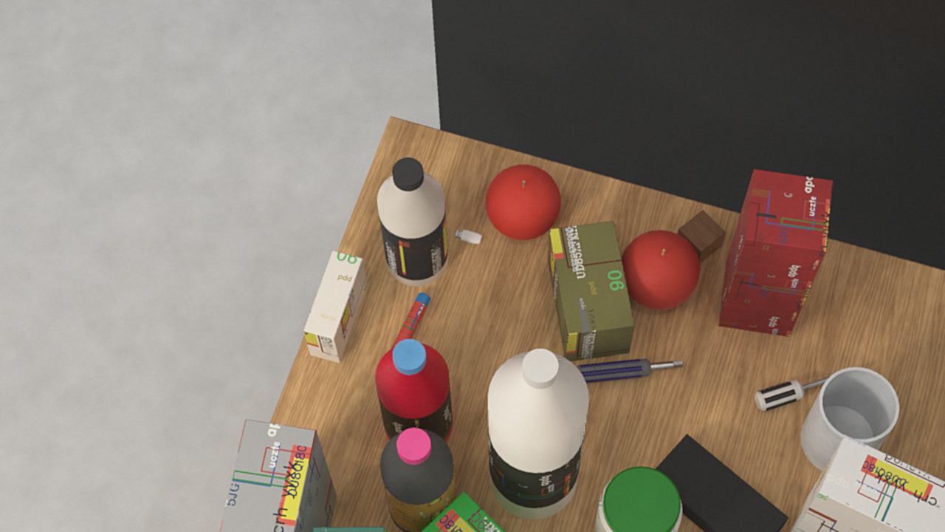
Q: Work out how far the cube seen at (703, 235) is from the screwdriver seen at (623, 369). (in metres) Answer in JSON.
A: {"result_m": 0.17}
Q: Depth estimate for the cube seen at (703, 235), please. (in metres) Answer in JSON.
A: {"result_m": 1.72}
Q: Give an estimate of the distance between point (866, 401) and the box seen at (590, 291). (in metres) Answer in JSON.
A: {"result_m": 0.29}
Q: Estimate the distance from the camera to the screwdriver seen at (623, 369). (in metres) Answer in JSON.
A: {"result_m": 1.68}
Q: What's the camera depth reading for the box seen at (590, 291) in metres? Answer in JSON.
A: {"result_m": 1.65}
